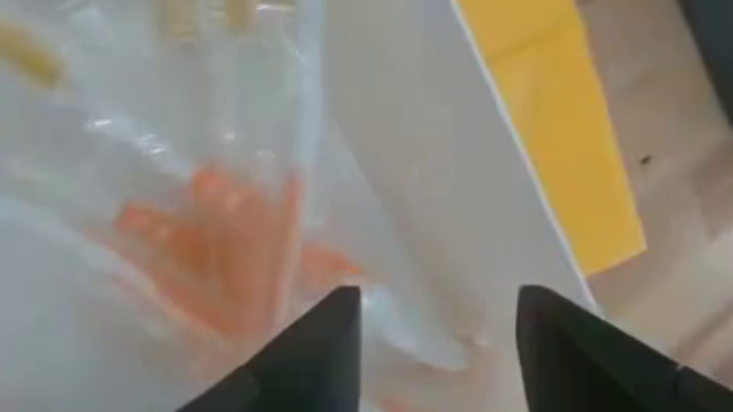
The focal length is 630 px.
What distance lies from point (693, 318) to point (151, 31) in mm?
266

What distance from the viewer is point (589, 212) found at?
0.831 feet

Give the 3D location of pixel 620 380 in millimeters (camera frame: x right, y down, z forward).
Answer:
(29, 20, 69)

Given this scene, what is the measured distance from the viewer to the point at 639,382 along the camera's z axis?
0.069 metres

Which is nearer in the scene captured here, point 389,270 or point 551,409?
point 551,409

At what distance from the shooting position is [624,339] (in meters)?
0.081

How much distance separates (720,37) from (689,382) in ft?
0.822

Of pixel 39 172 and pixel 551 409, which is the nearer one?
pixel 551 409

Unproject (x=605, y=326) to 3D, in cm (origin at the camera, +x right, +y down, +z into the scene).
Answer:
(3.4, 1.7, 8.7)

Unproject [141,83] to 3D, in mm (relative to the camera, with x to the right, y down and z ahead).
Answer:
(-64, -35, 181)

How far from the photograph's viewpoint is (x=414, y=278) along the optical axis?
0.220 metres

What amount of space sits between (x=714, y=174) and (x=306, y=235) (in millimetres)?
206

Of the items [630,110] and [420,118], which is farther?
[630,110]

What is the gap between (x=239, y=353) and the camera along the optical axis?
0.643 feet

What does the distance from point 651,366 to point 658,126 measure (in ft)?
0.748

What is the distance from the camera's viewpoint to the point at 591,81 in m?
0.249

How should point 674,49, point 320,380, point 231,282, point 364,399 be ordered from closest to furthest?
point 320,380
point 231,282
point 364,399
point 674,49

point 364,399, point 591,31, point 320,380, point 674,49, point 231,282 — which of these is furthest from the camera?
point 674,49

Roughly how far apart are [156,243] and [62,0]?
72mm

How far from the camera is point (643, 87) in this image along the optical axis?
0.872 feet

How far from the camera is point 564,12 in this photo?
240 millimetres

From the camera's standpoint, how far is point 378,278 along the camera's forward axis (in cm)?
21.5

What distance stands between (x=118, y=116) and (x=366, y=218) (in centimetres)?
8.3
